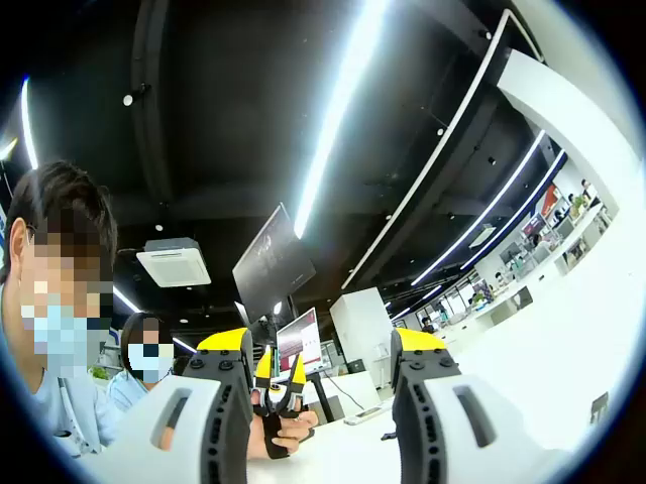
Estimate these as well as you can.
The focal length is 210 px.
Estimate how far from the lens the point at (286, 137) is. In feet, please. 6.5 ft
distance from camera to the point at (473, 334) (feet)? 6.1 ft
What distance separates the point at (365, 401) from the camera (feet)? 5.1 ft
depth of the point at (407, 187)
In feet, please. 9.9 ft
Does the point at (345, 73) or the point at (433, 276) sit farther from the camera? The point at (433, 276)
